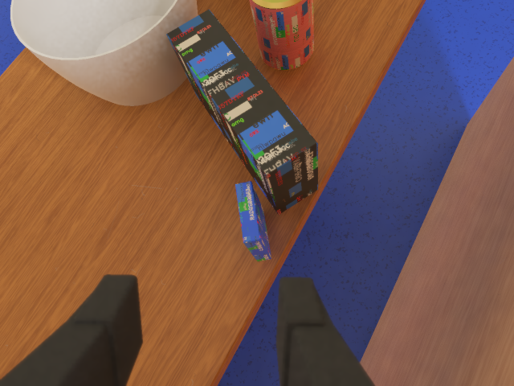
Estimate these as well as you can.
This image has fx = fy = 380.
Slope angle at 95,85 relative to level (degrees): 80
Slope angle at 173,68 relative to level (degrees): 75
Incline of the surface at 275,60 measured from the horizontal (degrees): 90
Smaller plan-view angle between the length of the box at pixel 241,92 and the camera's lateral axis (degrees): 58
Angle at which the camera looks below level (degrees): 67
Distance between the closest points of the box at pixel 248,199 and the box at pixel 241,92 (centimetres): 1.1
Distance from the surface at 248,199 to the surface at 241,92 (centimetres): 10.6
